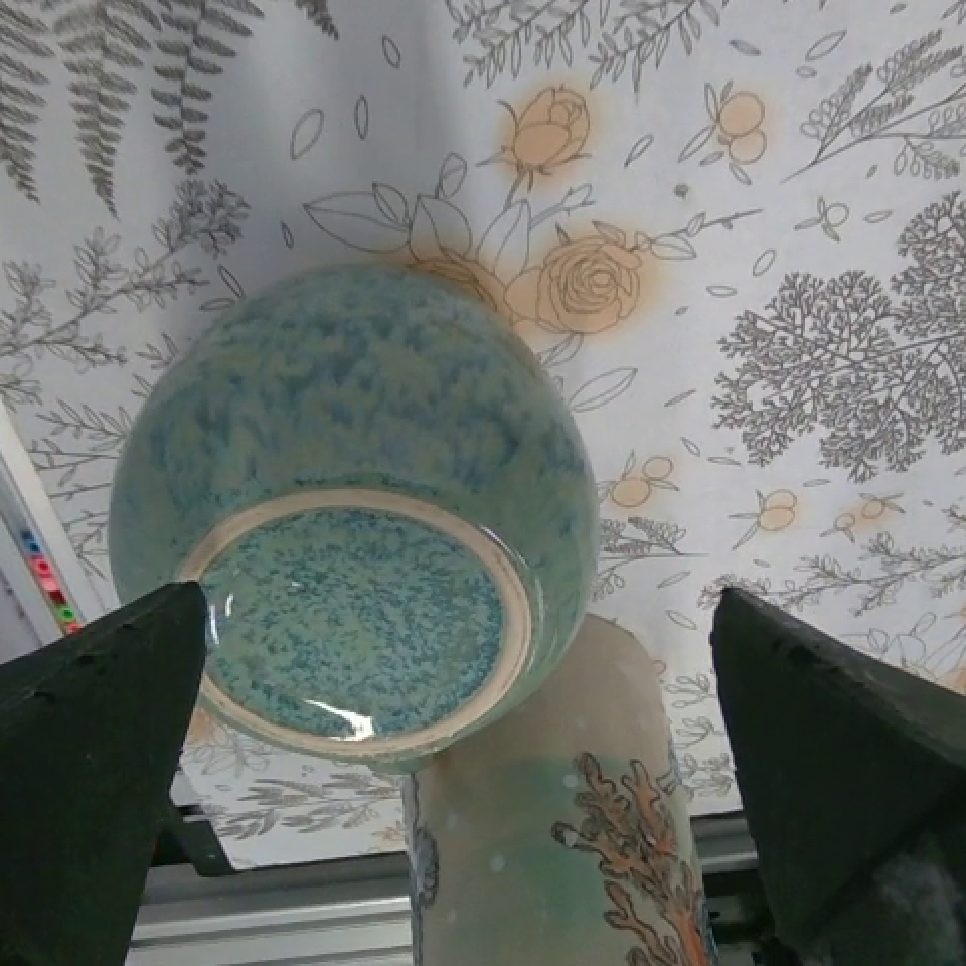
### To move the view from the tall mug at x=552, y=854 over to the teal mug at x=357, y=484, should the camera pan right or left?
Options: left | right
left

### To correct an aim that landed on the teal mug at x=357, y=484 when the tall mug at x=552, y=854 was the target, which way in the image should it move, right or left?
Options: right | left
right

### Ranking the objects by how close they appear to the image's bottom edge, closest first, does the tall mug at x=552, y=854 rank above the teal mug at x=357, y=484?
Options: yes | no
yes

